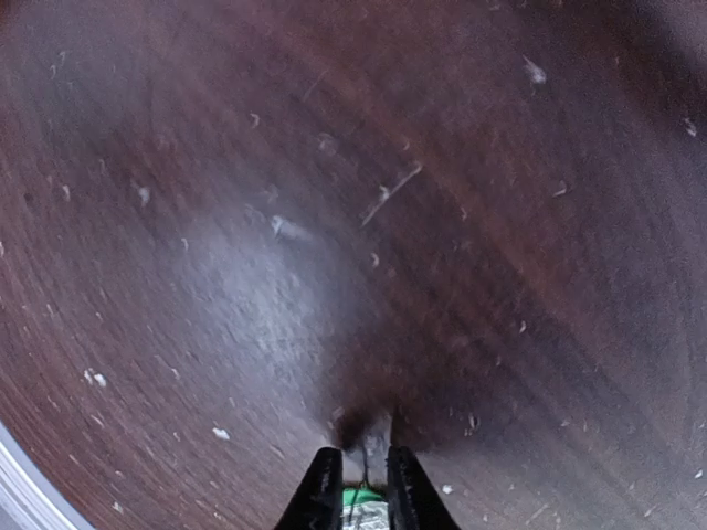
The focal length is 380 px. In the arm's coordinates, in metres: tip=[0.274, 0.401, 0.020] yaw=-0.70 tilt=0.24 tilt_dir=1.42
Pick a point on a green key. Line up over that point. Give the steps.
Green key: at (362, 500)
Spot straight below the gripper: (366, 449)
Error right in the picture ≈ -0.002 m
Error up in the picture ≈ -0.021 m
Picture right, in the arm's axes = (cos(yaw), sin(yaw)) = (cos(-0.70), sin(-0.70)) = (0.765, -0.644)
Picture up, in the arm's axes = (-sin(yaw), cos(yaw)) = (0.644, 0.765)
Move = error right × picture right + error up × picture up = -0.002 × (0.765, -0.644) + (-0.021) × (0.644, 0.765) = (-0.015, -0.015) m
Goal = tip + move = (0.274, 0.401) + (-0.015, -0.015) = (0.259, 0.386) m
Distance to move = √((-0.015)² + (-0.015)²) = 0.021 m
Lined up already (within 0.02 m)? 0.021 ≥ 0.02, so no
